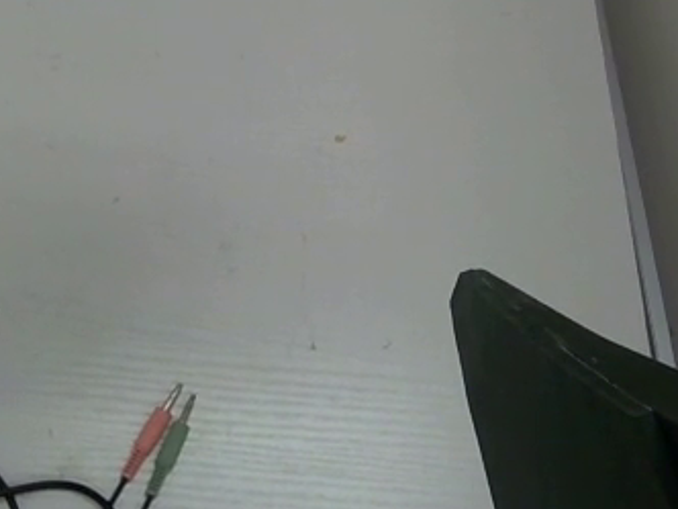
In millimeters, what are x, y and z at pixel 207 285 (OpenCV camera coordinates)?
(-66, 15, 400)

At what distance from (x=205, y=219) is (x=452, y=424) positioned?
158 mm

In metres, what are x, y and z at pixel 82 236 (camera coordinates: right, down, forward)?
(-0.128, -0.009, 0.394)

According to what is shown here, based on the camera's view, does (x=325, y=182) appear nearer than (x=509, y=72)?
Yes

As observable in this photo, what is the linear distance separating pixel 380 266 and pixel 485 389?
0.957ft

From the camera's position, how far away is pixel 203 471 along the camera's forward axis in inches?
14.35

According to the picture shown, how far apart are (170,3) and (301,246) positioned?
0.562ft

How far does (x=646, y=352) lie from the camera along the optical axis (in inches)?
17.64

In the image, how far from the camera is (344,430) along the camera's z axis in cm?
38.8

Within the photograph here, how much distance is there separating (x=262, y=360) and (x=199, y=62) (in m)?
0.177

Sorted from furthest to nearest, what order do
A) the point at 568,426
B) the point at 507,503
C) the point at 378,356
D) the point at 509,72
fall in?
the point at 509,72 → the point at 378,356 → the point at 507,503 → the point at 568,426

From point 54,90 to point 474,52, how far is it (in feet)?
0.839

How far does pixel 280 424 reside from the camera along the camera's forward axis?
0.382m

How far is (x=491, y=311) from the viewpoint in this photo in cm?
13.1

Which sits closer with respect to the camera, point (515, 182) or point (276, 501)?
point (276, 501)

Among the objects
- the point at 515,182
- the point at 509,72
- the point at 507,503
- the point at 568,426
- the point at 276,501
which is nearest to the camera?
the point at 568,426

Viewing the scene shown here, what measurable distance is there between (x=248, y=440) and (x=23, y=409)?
0.336 feet

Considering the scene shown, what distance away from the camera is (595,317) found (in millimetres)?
447

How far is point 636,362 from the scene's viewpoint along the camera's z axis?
103 mm

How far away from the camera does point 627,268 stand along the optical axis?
46.5 cm

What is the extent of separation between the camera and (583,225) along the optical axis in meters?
0.469

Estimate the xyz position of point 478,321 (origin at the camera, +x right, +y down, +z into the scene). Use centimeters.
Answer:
(2.3, 1.1, 13.9)

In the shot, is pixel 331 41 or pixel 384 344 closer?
pixel 384 344
